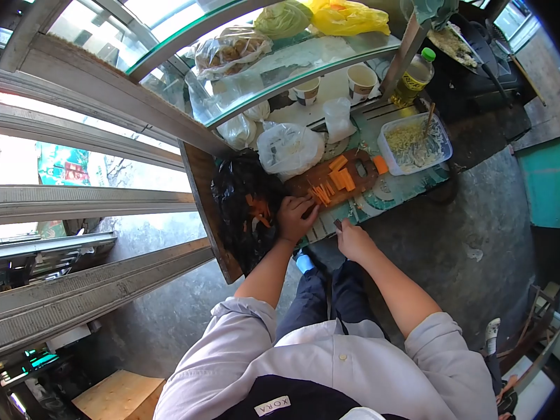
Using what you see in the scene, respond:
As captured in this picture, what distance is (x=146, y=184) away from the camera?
5.515 feet

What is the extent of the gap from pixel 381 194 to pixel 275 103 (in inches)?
14.83

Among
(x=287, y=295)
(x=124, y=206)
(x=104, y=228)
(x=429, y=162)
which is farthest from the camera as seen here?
(x=104, y=228)

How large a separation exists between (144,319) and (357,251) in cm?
199.8

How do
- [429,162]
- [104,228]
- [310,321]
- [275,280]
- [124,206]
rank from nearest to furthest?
[124,206] → [275,280] → [429,162] → [310,321] → [104,228]

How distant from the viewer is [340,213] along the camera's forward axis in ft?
1.788

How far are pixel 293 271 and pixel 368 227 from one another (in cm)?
55.3

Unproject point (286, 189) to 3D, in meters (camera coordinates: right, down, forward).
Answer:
(0.018, -0.053, 0.552)

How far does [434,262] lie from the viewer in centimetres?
112.2

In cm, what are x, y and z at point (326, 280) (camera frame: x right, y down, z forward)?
(26.0, 39.0, 113.9)

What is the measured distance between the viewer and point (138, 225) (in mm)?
1511

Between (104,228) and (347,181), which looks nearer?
(347,181)

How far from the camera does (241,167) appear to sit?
43.6 centimetres

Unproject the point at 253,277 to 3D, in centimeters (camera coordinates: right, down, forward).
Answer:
(-5.3, 13.9, 42.6)

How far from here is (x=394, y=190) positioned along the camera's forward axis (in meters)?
0.521

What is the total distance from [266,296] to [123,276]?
27.0 cm

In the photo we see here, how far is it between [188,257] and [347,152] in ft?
1.518

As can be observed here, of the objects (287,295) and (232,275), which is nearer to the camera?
(232,275)

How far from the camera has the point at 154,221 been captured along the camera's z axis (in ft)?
4.900

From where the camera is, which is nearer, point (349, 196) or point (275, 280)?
point (275, 280)

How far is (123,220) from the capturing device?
5.027 feet

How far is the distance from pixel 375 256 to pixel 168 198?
43.7 centimetres

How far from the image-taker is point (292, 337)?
0.458m
